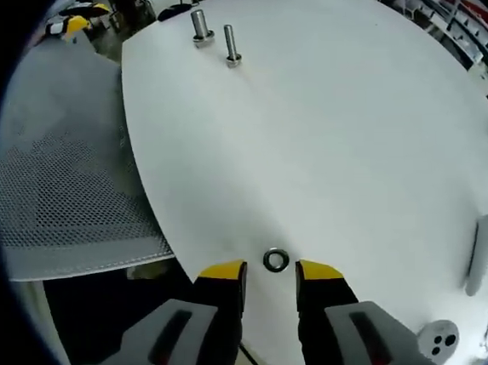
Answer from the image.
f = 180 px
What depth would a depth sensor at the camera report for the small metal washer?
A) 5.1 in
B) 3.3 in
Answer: A)
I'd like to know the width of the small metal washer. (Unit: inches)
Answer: 0.8 in.
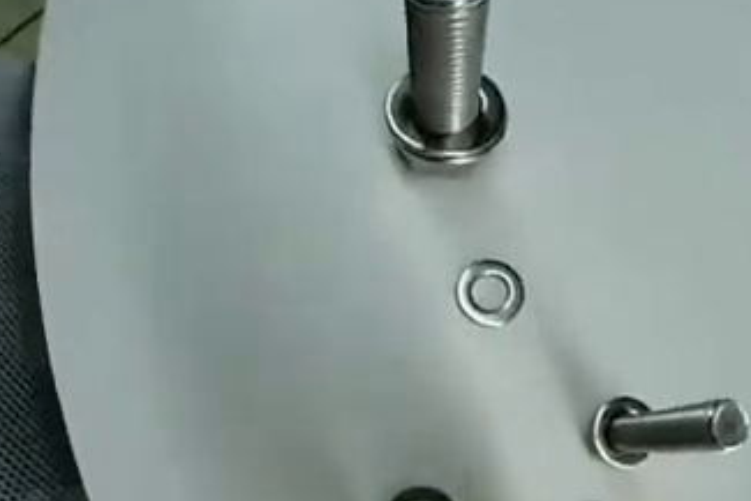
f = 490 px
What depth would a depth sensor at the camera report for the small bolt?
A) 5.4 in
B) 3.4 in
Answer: B)
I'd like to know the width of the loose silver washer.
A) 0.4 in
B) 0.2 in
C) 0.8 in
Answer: C)
